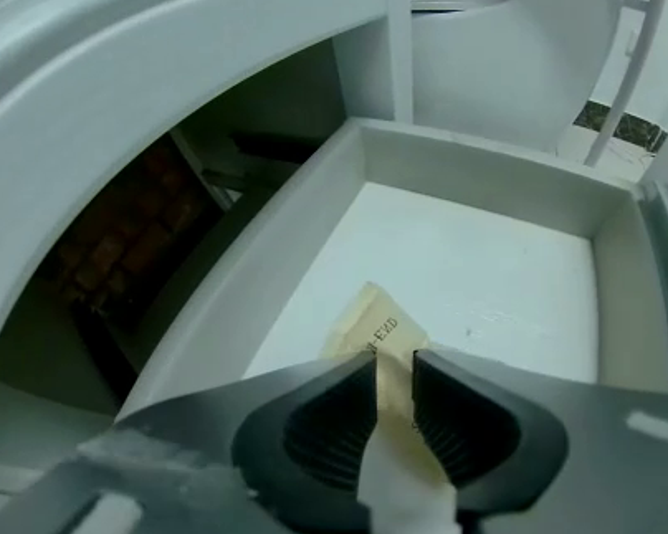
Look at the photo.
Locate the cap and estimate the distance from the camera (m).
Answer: I can't tell, because I don't see any cap.
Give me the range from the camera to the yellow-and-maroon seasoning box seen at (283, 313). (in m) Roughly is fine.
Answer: There isn't a yellow-and-maroon seasoning box in this view.
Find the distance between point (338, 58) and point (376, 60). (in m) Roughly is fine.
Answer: ~0.03 meters.
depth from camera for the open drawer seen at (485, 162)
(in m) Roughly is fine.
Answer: ~0.14 meters.
